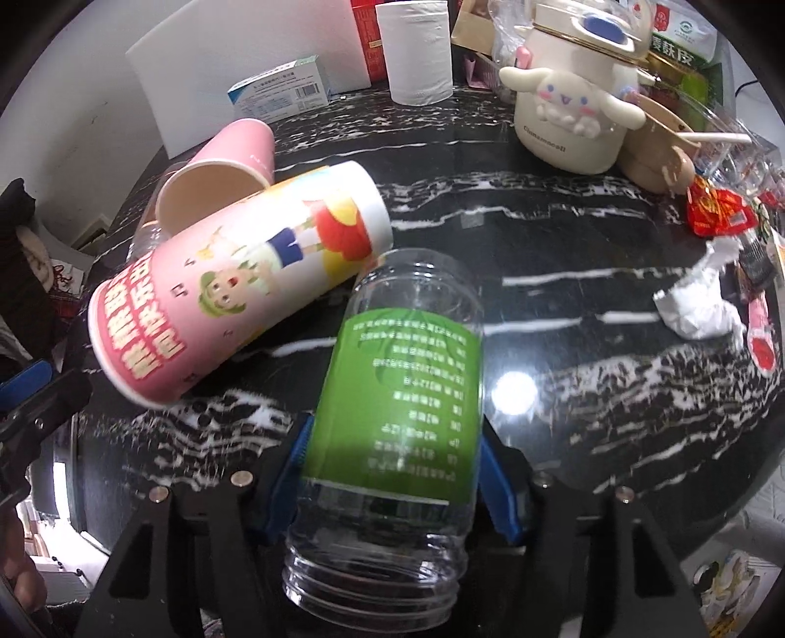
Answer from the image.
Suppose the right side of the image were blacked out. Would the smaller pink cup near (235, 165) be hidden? no
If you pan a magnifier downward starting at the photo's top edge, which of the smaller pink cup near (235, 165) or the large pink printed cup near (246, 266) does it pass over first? the smaller pink cup
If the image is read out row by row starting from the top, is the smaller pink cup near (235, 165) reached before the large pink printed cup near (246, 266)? yes
